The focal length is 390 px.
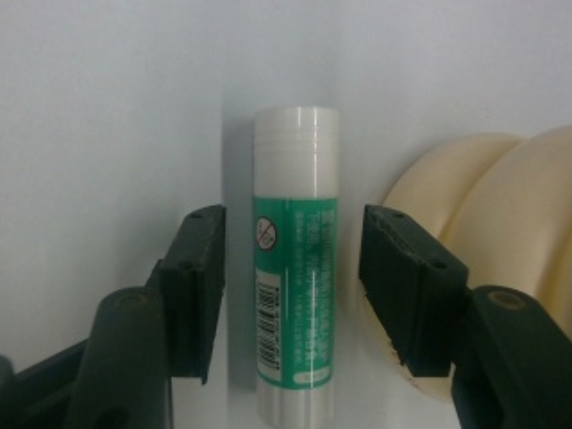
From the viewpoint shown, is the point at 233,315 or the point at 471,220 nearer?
the point at 471,220

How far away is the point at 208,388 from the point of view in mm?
128

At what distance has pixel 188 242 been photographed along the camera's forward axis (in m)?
0.078

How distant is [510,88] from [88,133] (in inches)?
6.89

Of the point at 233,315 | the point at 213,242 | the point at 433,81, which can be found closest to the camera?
the point at 213,242

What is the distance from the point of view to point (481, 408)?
0.212 feet

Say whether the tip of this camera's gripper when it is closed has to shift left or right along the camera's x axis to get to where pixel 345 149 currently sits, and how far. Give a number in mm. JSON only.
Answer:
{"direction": "right", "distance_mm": 21}

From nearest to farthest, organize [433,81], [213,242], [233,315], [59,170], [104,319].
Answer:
[104,319] < [213,242] < [59,170] < [233,315] < [433,81]

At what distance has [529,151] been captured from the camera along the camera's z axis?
11.1cm

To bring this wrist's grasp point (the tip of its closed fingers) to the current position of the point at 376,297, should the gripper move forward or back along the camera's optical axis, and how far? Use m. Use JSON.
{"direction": "back", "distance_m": 0.019}

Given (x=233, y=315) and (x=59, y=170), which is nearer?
(x=59, y=170)

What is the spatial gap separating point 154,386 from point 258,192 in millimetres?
70

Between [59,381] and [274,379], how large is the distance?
68mm

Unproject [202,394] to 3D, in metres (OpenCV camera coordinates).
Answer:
(-0.028, 0.060, 0.128)

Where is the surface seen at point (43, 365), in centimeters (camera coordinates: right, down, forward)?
(-3.8, 2.4, 5.8)

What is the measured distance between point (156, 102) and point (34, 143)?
0.114 feet

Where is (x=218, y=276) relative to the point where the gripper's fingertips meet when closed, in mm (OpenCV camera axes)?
(-16, 8, -26)

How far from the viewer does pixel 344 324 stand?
15.1 centimetres

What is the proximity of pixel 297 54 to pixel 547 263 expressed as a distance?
0.309 ft

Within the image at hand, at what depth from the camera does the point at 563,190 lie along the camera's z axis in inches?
3.79

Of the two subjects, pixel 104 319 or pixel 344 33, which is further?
pixel 344 33

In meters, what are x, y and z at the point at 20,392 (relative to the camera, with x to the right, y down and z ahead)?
(-0.039, 0.026, 0.054)

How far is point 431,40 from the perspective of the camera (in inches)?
6.17

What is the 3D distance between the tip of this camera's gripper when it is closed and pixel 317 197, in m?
0.014

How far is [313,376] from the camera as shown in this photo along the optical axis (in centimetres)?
11.3

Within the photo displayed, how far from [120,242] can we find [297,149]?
0.058 meters

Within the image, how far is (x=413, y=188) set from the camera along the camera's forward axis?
0.132 meters
